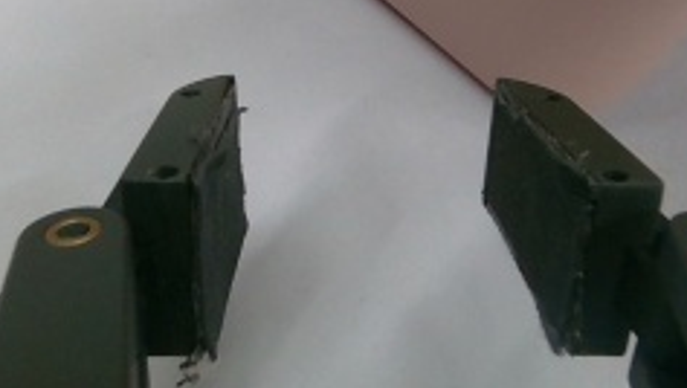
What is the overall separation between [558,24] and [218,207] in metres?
0.088

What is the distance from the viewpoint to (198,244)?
0.260 feet

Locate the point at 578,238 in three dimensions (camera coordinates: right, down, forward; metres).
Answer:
(0.030, 0.006, 0.082)

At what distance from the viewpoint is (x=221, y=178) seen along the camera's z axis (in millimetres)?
91

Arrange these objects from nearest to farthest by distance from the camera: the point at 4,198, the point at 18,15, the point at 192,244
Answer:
the point at 192,244, the point at 4,198, the point at 18,15

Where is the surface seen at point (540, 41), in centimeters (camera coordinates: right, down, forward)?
(4.4, -3.5, 14.1)

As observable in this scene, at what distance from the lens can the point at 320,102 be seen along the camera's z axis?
5.96 inches

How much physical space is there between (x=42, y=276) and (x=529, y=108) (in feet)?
0.236

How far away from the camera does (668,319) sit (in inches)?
2.91

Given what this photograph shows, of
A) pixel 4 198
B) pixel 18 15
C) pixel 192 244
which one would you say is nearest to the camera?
pixel 192 244

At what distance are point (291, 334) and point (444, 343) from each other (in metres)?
0.031

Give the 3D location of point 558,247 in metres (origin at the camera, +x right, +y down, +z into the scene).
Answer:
(0.029, 0.007, 0.088)

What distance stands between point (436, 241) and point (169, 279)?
0.241 feet

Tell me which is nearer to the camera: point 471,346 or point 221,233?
point 221,233

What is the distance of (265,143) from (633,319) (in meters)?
0.086

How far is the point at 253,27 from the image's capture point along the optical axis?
0.158m

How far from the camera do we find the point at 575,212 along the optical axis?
0.270ft

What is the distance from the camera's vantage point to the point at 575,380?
0.132 m

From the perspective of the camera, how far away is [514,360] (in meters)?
0.131

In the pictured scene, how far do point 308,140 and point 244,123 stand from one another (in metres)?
0.015

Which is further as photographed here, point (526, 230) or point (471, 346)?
point (471, 346)

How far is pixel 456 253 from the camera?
0.140m

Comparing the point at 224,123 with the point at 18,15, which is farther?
the point at 18,15
